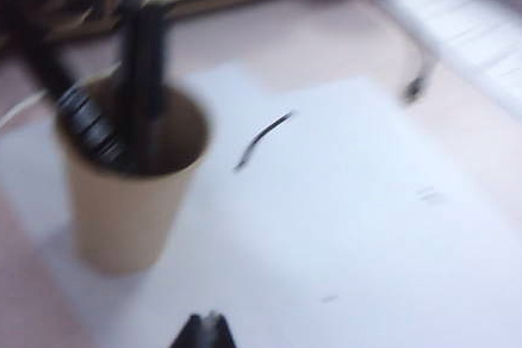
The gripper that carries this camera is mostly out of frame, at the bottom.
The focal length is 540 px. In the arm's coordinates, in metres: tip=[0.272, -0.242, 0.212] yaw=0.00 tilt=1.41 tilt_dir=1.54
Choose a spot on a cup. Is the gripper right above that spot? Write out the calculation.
Cup: pixel (128, 200)
Spot straight below the gripper: below the image
Offset right in the image ≈ -0.032 m
Offset up in the image ≈ 0.119 m
Image right, in the arm's axes = (cos(yaw), sin(yaw)) = (cos(0.00), sin(0.00)) = (1.000, 0.000)
Image up, in the arm's axes = (-sin(yaw), cos(yaw)) = (0.000, 1.000)
Move = offset right × image right + offset up × image up = -0.032 × (1.000, 0.000) + 0.119 × (0.000, 1.000) = (-0.032, 0.119) m
Target = tip + move = (0.272, -0.242) + (-0.032, 0.119) = (0.240, -0.123) m
Length of the move = √((-0.032)² + 0.119²) = 0.123 m
Lined up (within 0.02 m)? 0.123 ≥ 0.02, so no
